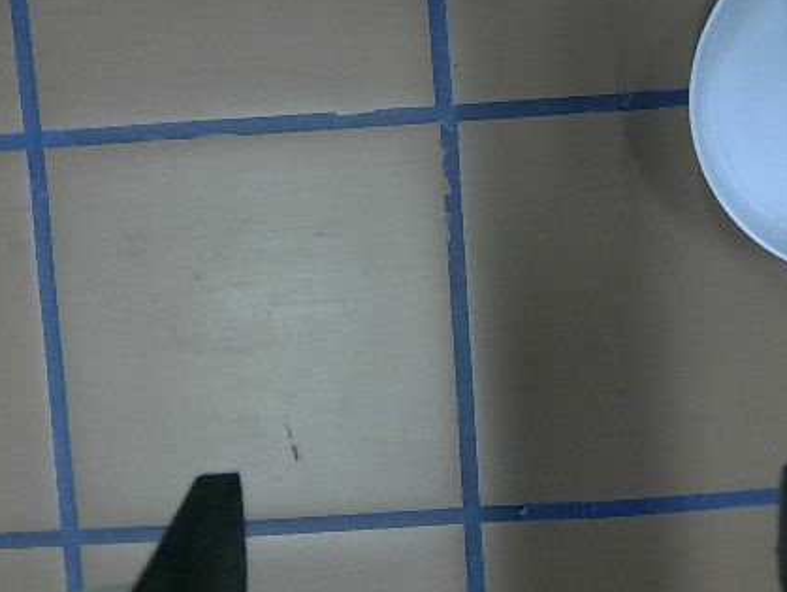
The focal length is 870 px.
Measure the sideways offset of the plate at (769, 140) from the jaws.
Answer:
right 17.4 cm
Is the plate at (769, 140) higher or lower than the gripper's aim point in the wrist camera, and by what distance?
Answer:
up 3.7 cm
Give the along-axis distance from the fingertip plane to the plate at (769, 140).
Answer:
approximately 34.6 cm
